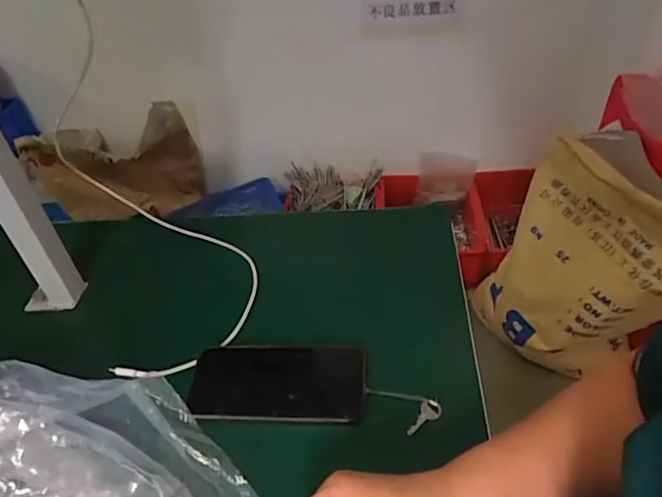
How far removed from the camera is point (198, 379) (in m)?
0.467

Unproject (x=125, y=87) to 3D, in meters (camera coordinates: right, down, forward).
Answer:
(-0.535, -0.417, 1.331)

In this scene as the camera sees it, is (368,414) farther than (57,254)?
No

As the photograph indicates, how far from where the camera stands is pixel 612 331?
3.561ft

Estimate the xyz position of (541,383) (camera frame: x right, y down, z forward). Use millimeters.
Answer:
(550, 353, 1346)

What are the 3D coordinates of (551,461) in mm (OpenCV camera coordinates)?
(151, 146, 352)

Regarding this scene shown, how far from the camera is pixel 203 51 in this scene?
1.061 meters

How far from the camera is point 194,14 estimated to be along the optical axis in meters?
0.953

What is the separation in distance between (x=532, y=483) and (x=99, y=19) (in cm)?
122.6

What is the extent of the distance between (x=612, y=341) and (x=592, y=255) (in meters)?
0.267

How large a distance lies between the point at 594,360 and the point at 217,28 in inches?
42.40

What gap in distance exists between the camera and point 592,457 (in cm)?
35.9

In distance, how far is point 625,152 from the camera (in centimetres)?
112.1

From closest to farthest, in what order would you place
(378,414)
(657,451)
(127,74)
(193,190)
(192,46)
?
1. (657,451)
2. (378,414)
3. (192,46)
4. (127,74)
5. (193,190)

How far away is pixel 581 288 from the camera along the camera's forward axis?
108.6 cm

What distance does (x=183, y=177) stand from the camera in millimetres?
1574

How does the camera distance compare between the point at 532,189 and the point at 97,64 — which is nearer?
the point at 532,189

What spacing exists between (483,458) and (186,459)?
0.733 feet

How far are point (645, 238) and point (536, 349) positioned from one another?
0.342 m

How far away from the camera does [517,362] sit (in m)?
1.337

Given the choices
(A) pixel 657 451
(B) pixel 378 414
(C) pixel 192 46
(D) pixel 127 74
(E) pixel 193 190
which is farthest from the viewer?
(E) pixel 193 190

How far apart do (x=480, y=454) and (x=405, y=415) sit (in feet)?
0.312

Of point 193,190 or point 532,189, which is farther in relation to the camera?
point 193,190
